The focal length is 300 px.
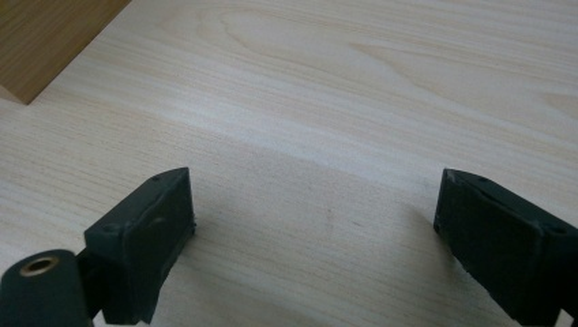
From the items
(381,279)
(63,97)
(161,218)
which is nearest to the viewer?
(161,218)

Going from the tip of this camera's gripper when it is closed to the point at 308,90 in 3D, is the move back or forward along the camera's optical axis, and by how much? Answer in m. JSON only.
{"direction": "forward", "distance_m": 0.018}

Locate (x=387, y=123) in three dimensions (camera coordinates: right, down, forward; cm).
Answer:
(4.1, -1.7, 12.3)

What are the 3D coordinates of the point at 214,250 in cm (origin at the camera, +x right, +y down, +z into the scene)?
(-2.4, 2.9, 9.8)

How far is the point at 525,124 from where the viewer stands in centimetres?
12.2

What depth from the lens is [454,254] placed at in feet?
0.30

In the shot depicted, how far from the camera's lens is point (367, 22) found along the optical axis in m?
0.15

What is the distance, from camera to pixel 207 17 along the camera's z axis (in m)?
0.16

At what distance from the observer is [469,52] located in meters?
0.14

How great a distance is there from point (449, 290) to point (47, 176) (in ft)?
0.48

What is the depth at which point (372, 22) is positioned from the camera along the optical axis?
154 mm

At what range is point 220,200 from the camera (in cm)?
10.6

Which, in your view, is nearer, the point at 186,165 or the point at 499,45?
the point at 186,165

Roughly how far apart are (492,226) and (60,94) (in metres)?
0.17

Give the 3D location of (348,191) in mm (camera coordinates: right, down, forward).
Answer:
(22, 10, 108)

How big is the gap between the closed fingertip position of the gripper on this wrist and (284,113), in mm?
32

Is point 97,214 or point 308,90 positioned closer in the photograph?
point 97,214

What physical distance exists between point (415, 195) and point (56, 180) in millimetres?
133

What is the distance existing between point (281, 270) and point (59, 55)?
137mm

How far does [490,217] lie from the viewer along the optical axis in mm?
69

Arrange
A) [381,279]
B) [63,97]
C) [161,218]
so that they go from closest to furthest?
[161,218] → [381,279] → [63,97]

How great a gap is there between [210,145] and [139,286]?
0.07 metres

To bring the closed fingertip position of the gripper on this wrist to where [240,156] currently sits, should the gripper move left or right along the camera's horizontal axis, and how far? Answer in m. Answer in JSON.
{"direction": "left", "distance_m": 0.027}

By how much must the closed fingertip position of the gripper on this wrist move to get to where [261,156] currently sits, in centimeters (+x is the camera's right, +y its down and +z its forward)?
(-1.9, -0.9, 0.2)

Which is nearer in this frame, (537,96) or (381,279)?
(381,279)

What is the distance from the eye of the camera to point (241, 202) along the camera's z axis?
10.6 centimetres

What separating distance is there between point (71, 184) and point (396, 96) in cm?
13.4
